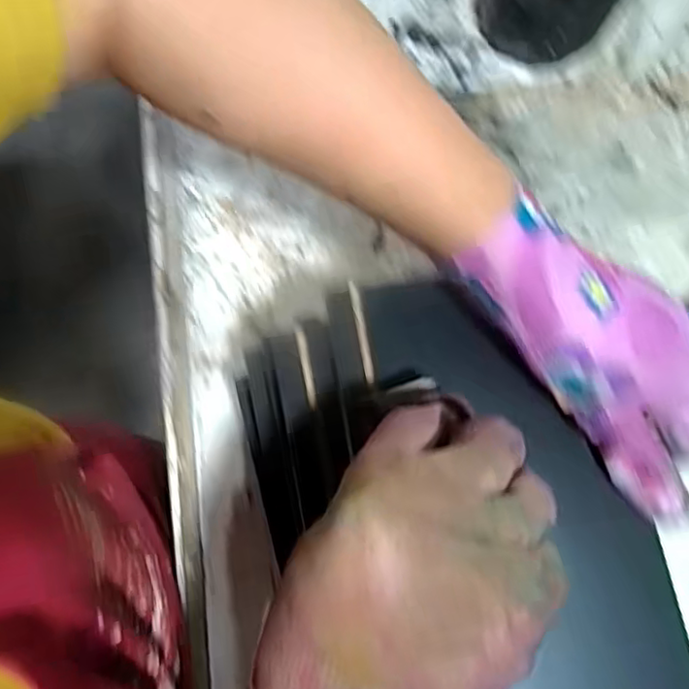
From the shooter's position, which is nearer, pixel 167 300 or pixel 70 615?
pixel 70 615

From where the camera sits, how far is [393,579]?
19.4 centimetres

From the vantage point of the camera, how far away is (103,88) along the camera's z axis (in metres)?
1.377

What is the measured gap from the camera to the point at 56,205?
155.9 centimetres

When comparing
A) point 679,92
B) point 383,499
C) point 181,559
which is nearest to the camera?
point 383,499

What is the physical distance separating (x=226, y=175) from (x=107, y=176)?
4.114 feet

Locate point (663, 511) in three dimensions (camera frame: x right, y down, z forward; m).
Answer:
(0.137, 0.072, 0.287)

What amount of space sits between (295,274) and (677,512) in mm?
268

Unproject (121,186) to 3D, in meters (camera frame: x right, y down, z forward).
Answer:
(-0.595, -0.420, 1.570)

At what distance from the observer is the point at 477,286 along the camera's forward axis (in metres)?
0.257

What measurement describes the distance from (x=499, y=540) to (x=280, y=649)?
0.255 feet

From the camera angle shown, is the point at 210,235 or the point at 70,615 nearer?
the point at 70,615

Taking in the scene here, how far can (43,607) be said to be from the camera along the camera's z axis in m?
0.195

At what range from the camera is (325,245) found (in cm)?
44.6

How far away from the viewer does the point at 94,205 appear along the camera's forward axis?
5.181 ft

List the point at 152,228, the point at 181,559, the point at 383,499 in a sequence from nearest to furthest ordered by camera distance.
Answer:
1. the point at 383,499
2. the point at 181,559
3. the point at 152,228

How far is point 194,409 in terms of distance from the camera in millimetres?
418

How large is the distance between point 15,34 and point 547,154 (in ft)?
1.357

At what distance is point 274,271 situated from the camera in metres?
0.444

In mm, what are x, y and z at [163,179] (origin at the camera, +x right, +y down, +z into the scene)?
(-139, -127, 454)

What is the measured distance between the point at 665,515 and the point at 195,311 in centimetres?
30.2

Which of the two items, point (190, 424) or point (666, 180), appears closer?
point (190, 424)

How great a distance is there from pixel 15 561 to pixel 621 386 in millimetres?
234
